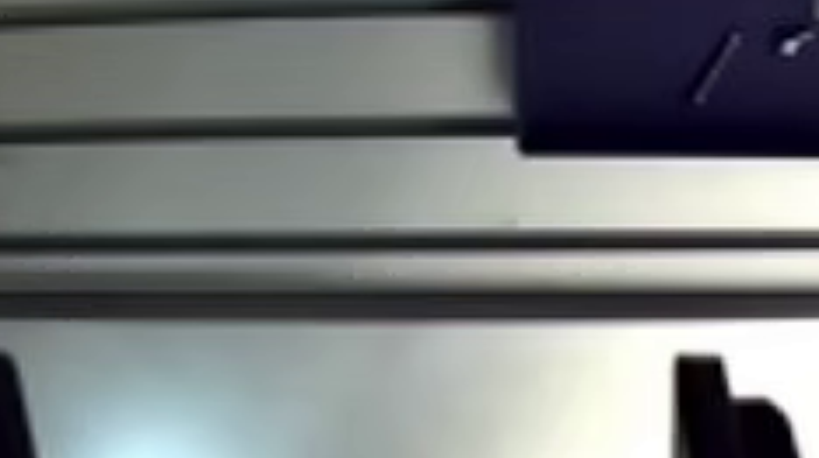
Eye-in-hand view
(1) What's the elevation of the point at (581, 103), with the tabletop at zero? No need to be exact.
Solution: 0 centimetres
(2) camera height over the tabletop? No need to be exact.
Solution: 52 centimetres
